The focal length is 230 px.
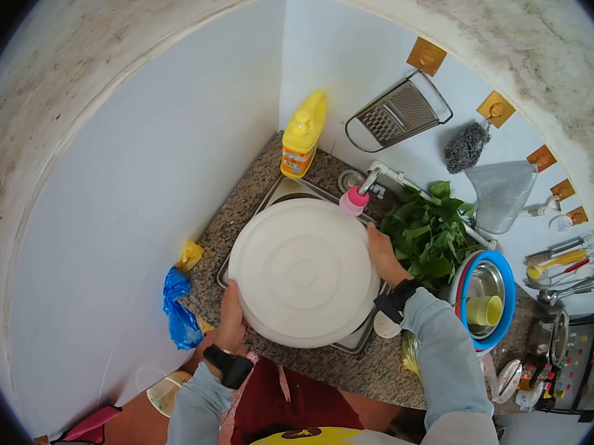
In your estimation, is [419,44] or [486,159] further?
[486,159]

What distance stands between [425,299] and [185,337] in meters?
0.60

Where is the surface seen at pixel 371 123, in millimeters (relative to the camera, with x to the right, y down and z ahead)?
(169, -228, 469)

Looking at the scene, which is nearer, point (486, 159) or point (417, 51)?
point (417, 51)

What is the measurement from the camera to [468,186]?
44.6cm

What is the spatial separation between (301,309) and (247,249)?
0.17 meters

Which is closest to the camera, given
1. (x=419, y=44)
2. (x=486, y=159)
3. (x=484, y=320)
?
(x=419, y=44)

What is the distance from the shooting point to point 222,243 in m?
0.55

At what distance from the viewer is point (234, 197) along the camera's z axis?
58.4cm

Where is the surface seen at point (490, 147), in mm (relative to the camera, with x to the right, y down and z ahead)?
(373, -146, 306)

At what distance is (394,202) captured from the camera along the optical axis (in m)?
0.60

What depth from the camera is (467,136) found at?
31.8cm

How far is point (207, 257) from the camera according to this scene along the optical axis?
53.6 centimetres

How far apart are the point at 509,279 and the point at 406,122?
561 mm

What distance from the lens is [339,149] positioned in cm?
61.6

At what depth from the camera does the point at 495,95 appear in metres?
0.23

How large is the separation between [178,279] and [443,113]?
2.189 ft

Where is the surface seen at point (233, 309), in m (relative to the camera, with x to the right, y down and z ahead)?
(-0.127, 0.170, 0.417)

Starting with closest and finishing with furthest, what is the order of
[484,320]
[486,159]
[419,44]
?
[419,44] < [486,159] < [484,320]

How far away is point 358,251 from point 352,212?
87mm

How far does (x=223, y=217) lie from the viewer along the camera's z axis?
1.862ft

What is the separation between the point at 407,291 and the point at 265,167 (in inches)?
18.64

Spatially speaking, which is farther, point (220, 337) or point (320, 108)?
point (320, 108)
